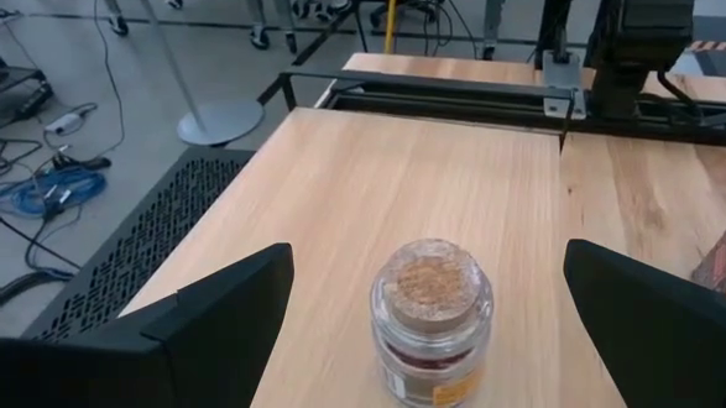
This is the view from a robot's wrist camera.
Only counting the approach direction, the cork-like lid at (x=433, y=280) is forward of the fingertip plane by 7 mm.
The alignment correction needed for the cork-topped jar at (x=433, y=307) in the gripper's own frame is 0 mm left and 15 mm down.
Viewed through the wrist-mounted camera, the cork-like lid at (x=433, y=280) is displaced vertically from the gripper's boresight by 11 mm down.
